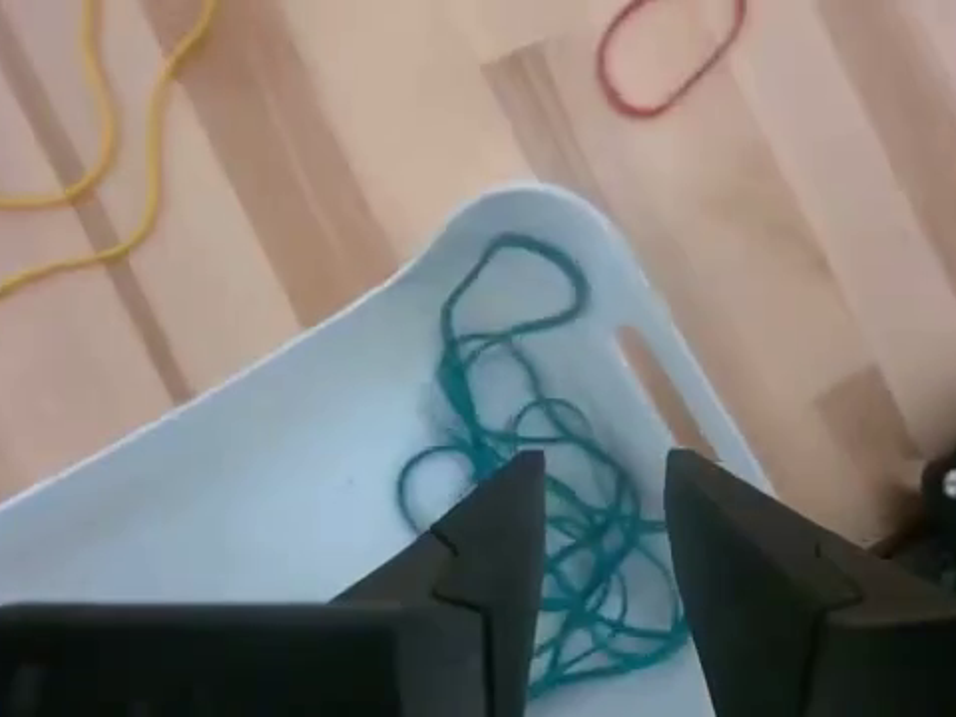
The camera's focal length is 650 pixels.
Along the approach direction, how far is the shallow white plastic bin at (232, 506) past the fingertips? A rough figure will do. Reply in plain English.
The shallow white plastic bin is 7 centimetres ahead.

I'm trying to aim at the shallow white plastic bin — tell me the sideways and up/down shift. A rough figure will do. Reply in plain English.
Jog 11 centimetres left and 5 centimetres down.

